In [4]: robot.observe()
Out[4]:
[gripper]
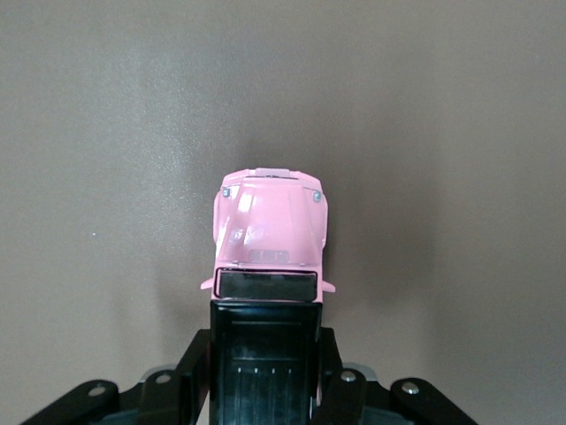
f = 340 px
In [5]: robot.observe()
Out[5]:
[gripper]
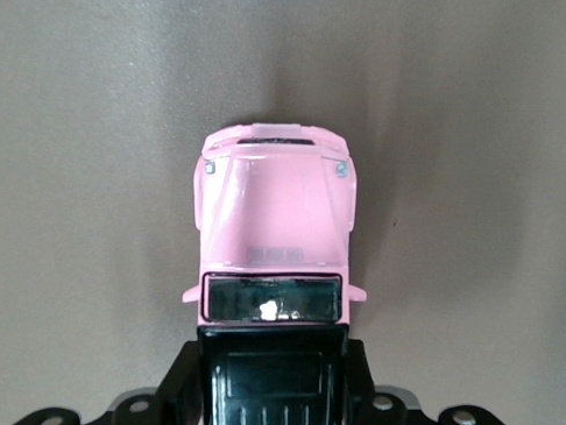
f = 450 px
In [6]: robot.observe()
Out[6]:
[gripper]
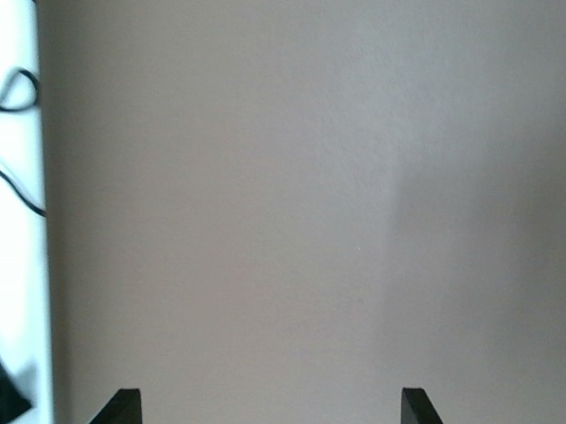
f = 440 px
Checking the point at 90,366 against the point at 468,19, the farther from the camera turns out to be the point at 90,366.
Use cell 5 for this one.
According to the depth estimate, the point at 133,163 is 160 millimeters from the camera.
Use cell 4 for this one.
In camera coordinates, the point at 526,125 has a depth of 181 millimeters.
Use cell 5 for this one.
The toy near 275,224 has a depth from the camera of 131 millimeters.
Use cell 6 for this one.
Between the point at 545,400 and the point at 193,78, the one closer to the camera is the point at 545,400.
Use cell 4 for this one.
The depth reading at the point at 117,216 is 166 millimeters.
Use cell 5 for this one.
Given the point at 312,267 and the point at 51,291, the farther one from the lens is the point at 51,291.
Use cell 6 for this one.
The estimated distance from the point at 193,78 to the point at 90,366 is 334 millimeters.
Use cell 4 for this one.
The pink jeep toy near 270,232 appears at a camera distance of 134 millimeters.
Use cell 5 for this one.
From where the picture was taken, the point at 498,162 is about 163 millimeters away.
